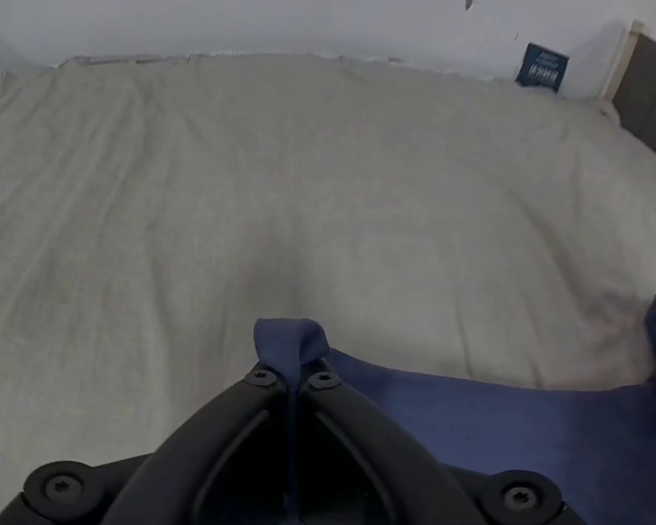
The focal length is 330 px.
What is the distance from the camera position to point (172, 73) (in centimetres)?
46.8

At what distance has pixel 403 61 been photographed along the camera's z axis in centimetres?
69.1

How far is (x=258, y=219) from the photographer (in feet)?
0.936

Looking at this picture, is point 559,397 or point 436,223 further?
point 436,223

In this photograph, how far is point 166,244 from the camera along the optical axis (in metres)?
0.253

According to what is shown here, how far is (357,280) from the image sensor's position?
0.262 meters

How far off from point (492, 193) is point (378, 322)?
233 mm

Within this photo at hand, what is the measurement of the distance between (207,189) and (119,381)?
0.195 meters

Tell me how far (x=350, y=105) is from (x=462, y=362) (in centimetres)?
38.5

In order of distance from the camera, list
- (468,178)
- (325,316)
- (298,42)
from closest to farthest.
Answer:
(325,316), (468,178), (298,42)

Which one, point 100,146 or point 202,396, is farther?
point 100,146

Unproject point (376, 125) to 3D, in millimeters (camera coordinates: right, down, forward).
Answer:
(68, -184, 417)

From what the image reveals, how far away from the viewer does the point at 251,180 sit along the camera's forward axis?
1.035ft

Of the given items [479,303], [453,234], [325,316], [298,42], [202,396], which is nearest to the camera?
[202,396]

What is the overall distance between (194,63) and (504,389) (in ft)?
2.206

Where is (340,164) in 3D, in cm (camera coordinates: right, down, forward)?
(1.5, -10.8, 35.0)

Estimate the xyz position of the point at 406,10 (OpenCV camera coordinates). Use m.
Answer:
(0.198, -0.570, 0.589)

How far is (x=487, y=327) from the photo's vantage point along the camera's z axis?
0.825 ft

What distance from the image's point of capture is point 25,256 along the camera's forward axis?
8.47 inches

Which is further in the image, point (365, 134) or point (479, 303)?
point (365, 134)

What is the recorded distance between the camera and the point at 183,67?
0.492 meters

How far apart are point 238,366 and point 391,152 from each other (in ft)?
0.985

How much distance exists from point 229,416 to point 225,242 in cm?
20.7
